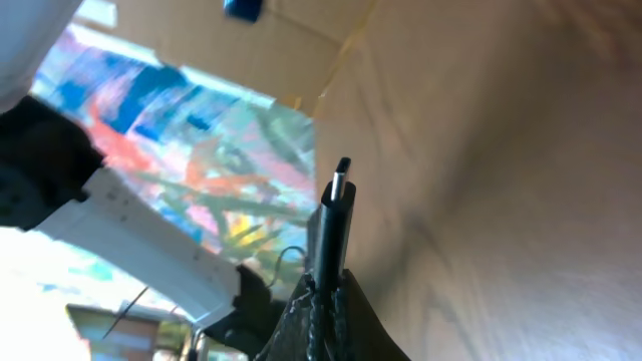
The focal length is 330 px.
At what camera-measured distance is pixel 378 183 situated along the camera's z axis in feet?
1.468

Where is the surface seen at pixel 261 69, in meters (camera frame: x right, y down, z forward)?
(-0.133, -0.256, 0.763)

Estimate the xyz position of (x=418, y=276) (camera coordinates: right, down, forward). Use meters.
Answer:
(0.101, 0.098, 0.325)

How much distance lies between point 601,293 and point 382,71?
1.411ft

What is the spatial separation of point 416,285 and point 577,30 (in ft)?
0.827

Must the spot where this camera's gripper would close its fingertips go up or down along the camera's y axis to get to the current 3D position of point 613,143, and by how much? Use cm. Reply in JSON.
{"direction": "up", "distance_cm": 5.6}

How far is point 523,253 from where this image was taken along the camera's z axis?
0.233 meters

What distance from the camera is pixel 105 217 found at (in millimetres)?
289

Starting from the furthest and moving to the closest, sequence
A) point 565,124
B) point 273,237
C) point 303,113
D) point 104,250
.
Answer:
point 273,237 > point 303,113 > point 104,250 > point 565,124

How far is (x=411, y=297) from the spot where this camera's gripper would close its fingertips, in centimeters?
26.3

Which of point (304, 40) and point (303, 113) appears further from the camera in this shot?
point (303, 113)

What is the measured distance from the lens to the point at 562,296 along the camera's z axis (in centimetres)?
20.2

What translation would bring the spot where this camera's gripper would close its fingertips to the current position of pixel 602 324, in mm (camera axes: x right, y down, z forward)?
(159, 47, 86)

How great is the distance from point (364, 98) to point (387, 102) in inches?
3.55

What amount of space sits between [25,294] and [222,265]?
179.8cm

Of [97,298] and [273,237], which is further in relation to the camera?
[97,298]

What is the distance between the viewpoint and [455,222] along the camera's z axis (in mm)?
301

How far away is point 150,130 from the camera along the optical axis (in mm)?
897

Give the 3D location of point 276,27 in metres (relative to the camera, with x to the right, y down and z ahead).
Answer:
(-0.088, -0.323, 0.692)

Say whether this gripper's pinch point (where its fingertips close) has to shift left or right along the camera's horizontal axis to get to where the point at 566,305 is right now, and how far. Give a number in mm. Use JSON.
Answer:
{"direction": "right", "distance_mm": 154}

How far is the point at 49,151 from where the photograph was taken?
0.265m

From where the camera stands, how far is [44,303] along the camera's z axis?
1.618 metres

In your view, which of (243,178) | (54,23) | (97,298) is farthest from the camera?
(97,298)

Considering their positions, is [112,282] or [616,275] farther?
[112,282]

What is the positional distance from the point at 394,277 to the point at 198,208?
934 millimetres

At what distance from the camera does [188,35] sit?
2.301 feet

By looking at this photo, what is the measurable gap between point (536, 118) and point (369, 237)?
23.9 centimetres
